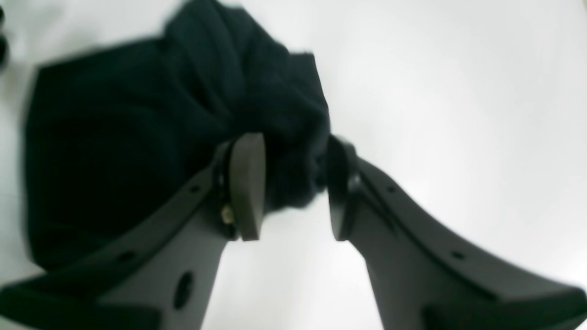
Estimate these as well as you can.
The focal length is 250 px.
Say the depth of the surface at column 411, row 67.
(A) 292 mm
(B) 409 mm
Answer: A
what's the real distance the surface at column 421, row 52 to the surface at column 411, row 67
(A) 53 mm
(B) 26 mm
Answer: B
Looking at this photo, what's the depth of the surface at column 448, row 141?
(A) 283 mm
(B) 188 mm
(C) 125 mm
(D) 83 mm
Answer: A
